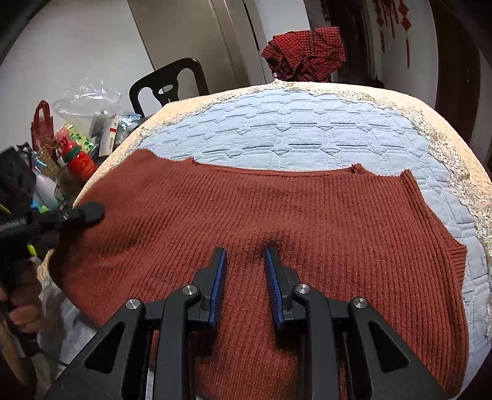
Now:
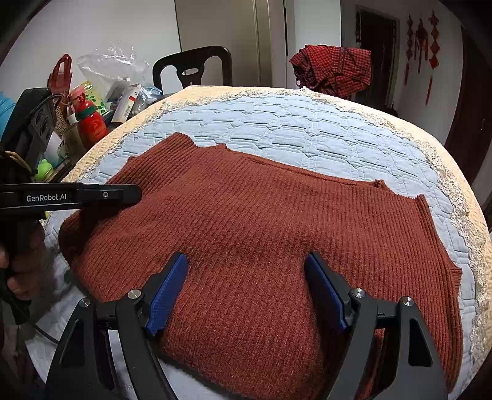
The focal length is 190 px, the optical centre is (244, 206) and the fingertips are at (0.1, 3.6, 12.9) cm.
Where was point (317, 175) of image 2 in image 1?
[284, 173]
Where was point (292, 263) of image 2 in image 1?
[255, 272]
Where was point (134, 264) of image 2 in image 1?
[120, 291]
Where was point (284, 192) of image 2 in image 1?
[249, 200]
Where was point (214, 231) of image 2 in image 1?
[183, 252]
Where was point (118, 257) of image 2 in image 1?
[106, 286]
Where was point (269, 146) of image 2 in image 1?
[238, 153]
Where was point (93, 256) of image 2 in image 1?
[84, 288]
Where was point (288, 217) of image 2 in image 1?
[252, 226]
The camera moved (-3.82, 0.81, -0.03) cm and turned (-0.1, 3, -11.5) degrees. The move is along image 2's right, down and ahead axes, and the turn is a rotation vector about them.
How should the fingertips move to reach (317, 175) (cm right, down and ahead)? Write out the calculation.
Match in image 1: (284, 173)
Lens distortion: too large to triangulate
Estimated depth ≈ 18.5 cm
Right of the camera ≈ 7.5 cm
Down from the camera ≈ -3.2 cm
Offset = (right, down, depth) - fingertips = (7.5, -3.2, 18.5) - (0.1, 3.6, 12.9) = (7.4, -6.8, 5.6) cm
Would closing now pinch that exact spot? no
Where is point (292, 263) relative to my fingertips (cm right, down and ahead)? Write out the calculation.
Match in image 1: (255, 272)
Lens distortion: small
Without the rotation = (255, 272) rotated by (0.1, -3, 11.5) degrees = (232, 272)
Disparity in x = 232 - 292 = -60 px
Pixels from centre = 232 - 244 = -12 px
Depth = (focal length * move right - pixels from centre * move ahead) / disparity = (190 * (-3.82) - (-12) * (-0.03)) / (-60) = (-725.8 - 0.36) / (-60) = -726.16 / (-60) = 12.1 cm
Right of the camera ≈ 3.3 cm
Down from the camera ≈ 3.8 cm
Offset = (right, down, depth) - fingertips = (3.3, 3.8, 12.1) - (0.1, 3.6, 12.9) = (3.2, 0.2, -0.8) cm
Would closing now pinch that exact spot? maybe
